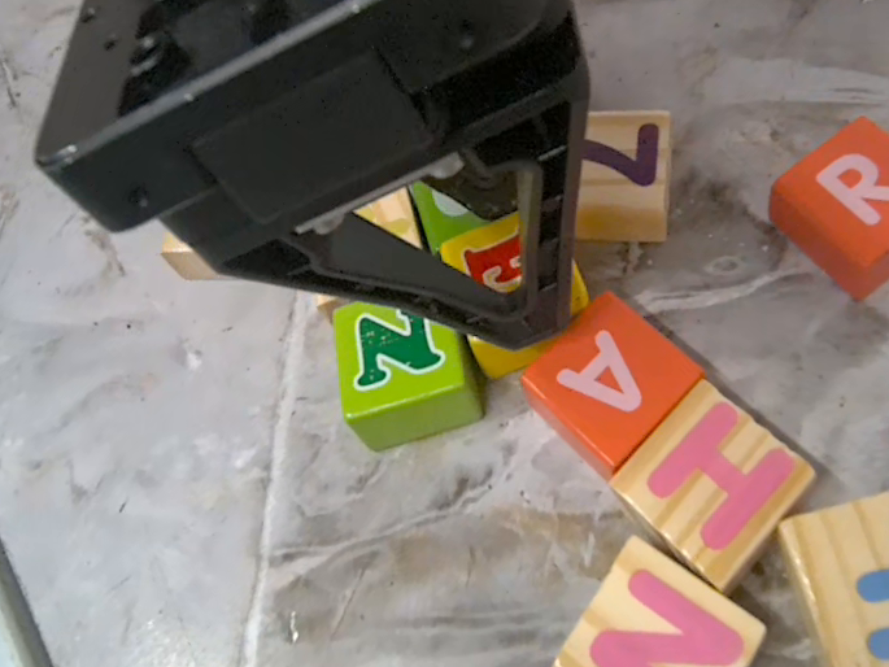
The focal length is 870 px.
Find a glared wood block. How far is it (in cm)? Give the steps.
Pixel: (710, 482)
Opposite edges: (665, 541), (760, 425)
Size in pixels = sqrt((760 - 665)^2 + (541 - 425)^2) = 150 px
Physical size: about 3.0 cm
Distance = focal length * physical size / size in pixels = 870 * 3.0 / 150 = 17.4 cm
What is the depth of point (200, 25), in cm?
10.9
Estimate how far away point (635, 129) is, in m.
0.22
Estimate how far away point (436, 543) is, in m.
0.20
